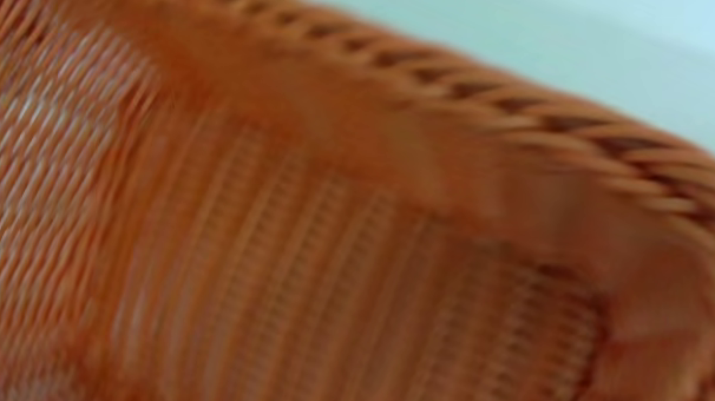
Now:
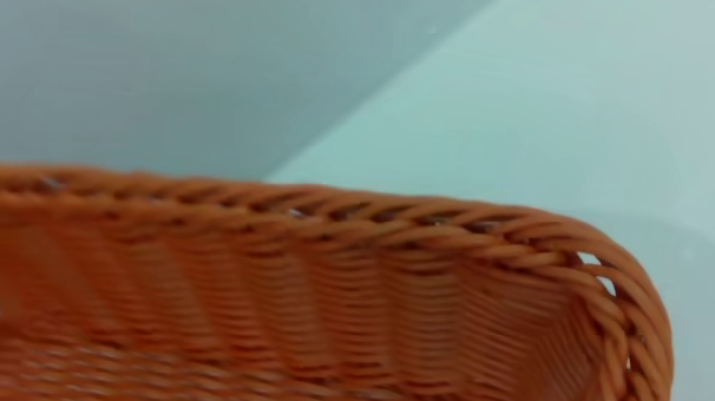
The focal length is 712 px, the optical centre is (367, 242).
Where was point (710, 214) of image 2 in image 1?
out of view
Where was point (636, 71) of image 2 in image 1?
out of view
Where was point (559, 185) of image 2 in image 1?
out of view
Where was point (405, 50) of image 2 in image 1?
out of view
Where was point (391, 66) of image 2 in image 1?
out of view
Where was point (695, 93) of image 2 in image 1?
out of view
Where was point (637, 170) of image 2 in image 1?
out of view
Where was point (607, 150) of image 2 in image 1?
out of view
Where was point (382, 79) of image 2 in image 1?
out of view
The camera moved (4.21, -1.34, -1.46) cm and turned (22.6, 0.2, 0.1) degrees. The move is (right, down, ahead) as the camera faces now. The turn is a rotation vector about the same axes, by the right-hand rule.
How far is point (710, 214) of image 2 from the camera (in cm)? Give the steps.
In image 1: out of view, so can't triangulate
Depth ≈ 24.2 cm
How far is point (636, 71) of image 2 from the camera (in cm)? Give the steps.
In image 1: out of view, so can't triangulate
Depth ≈ 28.6 cm
